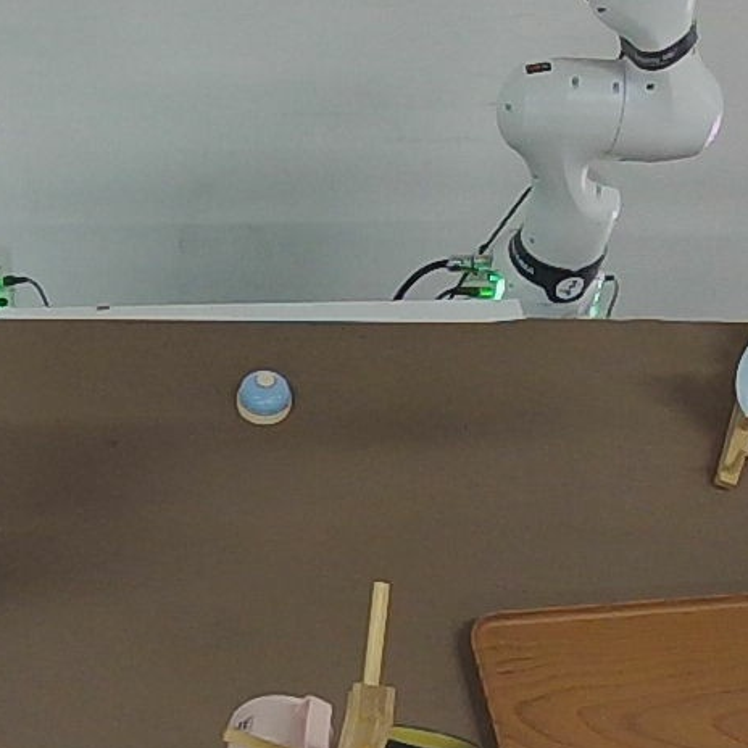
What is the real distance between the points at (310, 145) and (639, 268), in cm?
74.9
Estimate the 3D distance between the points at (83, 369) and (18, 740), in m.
0.475
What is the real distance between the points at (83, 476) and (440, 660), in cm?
43.4
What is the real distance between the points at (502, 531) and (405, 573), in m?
0.123
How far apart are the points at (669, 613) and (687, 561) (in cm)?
7.7
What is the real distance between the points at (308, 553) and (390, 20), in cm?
99.4
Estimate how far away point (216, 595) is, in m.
1.014
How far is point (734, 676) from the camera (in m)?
0.964
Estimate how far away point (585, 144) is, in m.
1.137
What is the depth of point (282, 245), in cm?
194.4
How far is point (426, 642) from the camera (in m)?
0.988
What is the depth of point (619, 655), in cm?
97.0
